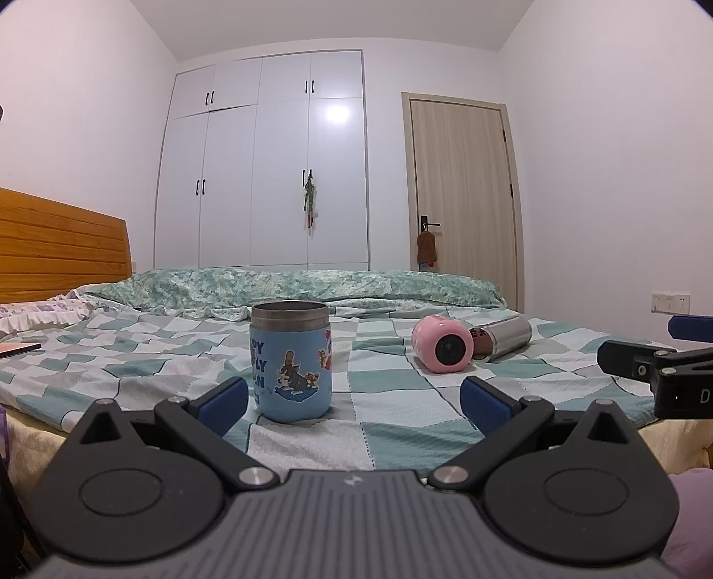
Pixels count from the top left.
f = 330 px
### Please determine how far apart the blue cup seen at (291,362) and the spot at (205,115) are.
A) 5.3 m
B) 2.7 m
B

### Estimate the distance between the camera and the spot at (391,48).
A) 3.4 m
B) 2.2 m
B

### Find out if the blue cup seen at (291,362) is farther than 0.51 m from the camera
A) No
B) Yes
A

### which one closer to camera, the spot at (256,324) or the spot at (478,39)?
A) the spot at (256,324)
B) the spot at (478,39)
A

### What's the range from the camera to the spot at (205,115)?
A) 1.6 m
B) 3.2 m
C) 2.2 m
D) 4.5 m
C

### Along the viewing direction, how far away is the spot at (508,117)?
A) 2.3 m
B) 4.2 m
A

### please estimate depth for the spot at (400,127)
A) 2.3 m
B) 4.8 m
A

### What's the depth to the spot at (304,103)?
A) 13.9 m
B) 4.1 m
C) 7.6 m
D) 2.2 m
D

